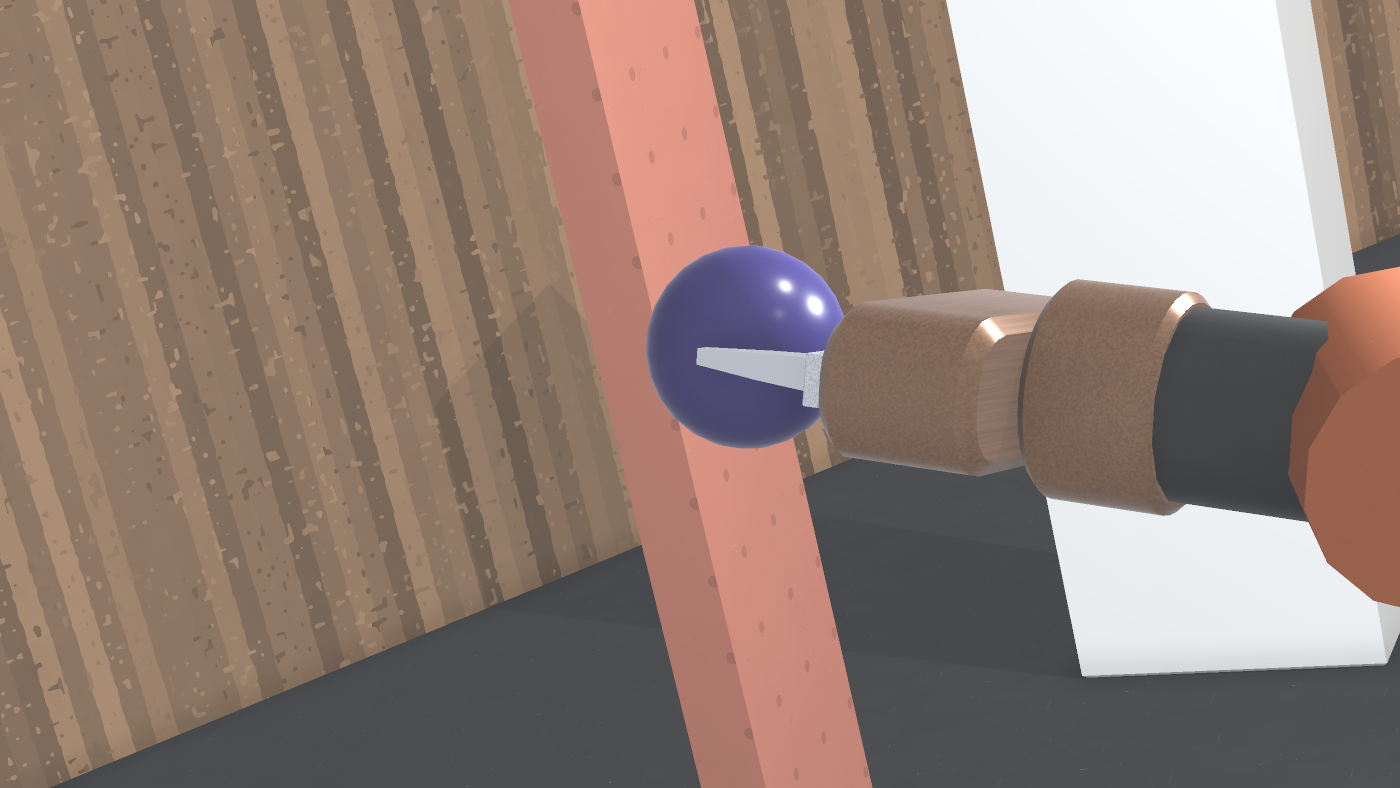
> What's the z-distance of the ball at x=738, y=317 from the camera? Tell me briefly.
The distance between the lens and the ball at x=738, y=317 is 0.93 m.
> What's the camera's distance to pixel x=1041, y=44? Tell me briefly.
In camera coordinates, pixel x=1041, y=44 has a depth of 2.73 m.
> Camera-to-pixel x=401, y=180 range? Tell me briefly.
The z-distance from the camera to pixel x=401, y=180 is 3.40 m.
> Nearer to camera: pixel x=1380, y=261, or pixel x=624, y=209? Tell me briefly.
Between pixel x=1380, y=261 and pixel x=624, y=209, the one that comes first in depth is pixel x=624, y=209.
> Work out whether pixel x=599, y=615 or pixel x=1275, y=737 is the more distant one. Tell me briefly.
As for pixel x=599, y=615 and pixel x=1275, y=737, the farther away is pixel x=599, y=615.
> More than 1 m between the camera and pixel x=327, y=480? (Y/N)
Y
